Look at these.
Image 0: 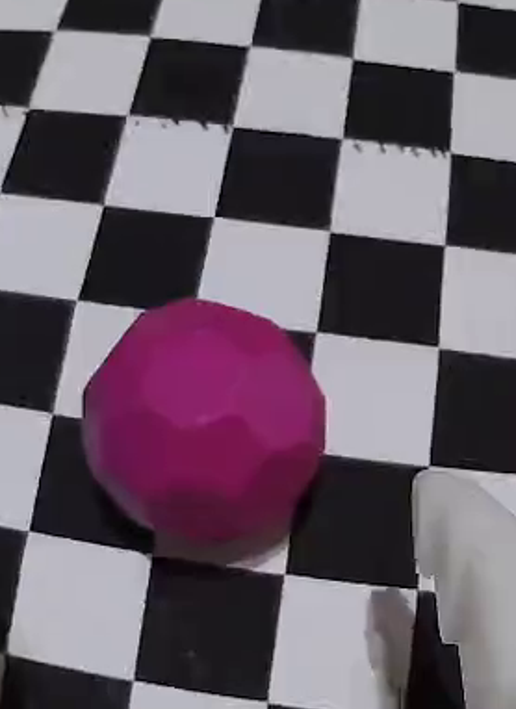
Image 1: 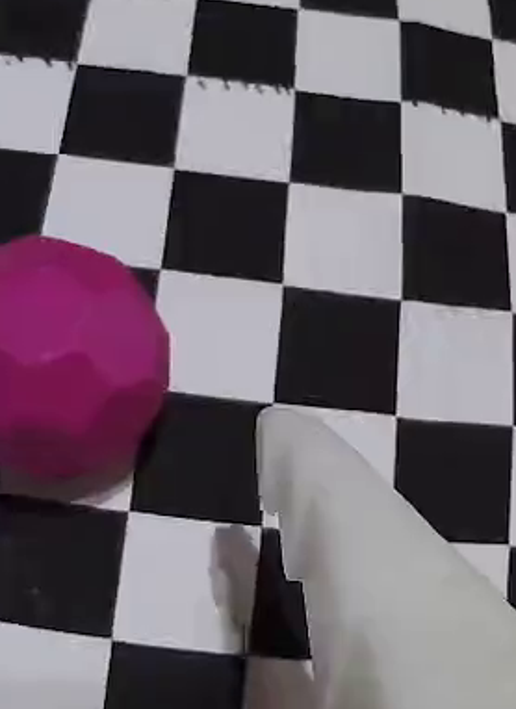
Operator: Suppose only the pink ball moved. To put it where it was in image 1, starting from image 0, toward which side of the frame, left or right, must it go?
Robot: left
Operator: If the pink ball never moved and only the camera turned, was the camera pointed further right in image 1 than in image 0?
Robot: yes
